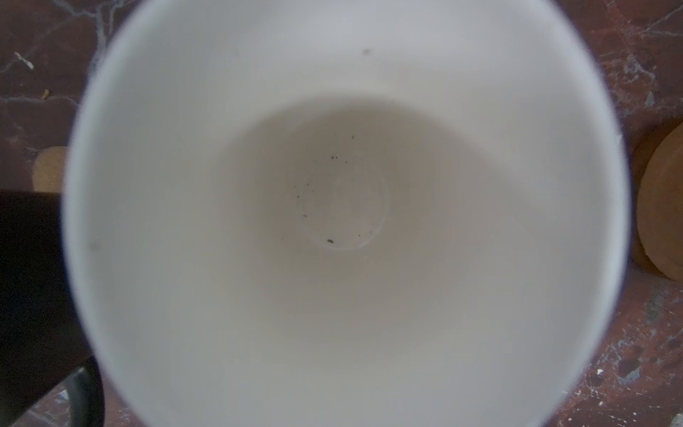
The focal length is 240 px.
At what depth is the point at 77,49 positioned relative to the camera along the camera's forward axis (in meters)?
0.144

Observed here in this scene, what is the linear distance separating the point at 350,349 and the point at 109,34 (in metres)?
0.210

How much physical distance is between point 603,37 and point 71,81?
0.333 metres

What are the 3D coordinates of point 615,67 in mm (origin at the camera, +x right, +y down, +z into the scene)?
(179, -88, 156)

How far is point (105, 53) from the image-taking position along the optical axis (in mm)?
145

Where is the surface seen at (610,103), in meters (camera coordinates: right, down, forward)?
(0.179, -0.067, 0.159)

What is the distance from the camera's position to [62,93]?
0.146m

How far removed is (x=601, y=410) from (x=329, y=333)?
0.258m

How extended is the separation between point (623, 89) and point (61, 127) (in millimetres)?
360

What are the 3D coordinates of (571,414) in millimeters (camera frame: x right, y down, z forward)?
(176, 143, 183)

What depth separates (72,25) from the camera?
0.142 metres

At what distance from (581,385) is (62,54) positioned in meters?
0.409

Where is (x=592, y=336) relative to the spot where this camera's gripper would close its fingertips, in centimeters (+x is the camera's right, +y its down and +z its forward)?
(3.9, -3.3, -5.8)

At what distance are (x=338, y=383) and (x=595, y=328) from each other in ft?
0.164

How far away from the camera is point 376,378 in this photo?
0.184 ft

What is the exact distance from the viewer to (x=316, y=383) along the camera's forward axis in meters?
0.054

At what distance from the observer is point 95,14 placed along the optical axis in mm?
142

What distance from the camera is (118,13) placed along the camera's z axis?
0.142 metres

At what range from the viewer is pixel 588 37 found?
0.153 meters
